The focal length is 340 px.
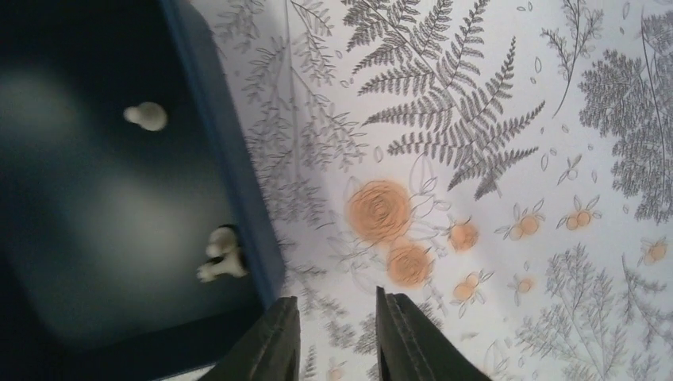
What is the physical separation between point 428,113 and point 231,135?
115 mm

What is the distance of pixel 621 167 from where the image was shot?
0.218m

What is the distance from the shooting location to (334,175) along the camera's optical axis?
0.683 feet

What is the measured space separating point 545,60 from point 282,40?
0.157 metres

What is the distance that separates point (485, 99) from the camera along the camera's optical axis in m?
0.205

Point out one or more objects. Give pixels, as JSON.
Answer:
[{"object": "dark blue tray", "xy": [238, 159]}]

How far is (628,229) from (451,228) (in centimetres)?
12.2

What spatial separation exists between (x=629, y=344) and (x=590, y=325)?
0.113 feet

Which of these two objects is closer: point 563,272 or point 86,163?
point 86,163

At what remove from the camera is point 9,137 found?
191 millimetres

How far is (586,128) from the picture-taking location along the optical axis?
212mm

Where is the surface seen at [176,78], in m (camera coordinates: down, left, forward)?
(-0.065, 0.091, 0.191)

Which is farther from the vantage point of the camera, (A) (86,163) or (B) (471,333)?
(B) (471,333)

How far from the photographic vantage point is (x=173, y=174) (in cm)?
20.0

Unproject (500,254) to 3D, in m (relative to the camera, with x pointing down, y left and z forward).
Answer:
(0.040, -0.107, 0.223)

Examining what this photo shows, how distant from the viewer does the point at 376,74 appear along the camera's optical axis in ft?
0.653

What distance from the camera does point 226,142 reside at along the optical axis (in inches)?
5.96
